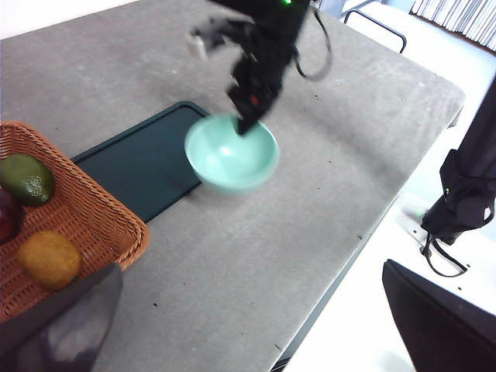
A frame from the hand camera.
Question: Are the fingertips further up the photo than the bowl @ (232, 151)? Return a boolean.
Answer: False

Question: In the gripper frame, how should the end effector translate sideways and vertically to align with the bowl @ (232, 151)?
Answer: 3.5 cm to the left, then 6.8 cm down

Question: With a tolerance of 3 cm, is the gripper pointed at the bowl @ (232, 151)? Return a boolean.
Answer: False

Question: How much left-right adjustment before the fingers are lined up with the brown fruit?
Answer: 22.9 cm to the left

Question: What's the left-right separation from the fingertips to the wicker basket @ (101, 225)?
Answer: 20.0 cm to the left

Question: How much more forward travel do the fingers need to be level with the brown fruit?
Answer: Roughly 23.6 cm

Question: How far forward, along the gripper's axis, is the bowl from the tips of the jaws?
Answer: Roughly 41.8 cm

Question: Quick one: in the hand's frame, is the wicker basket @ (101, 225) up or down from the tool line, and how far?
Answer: 13.7 cm down

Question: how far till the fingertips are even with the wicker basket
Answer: Roughly 30.8 cm

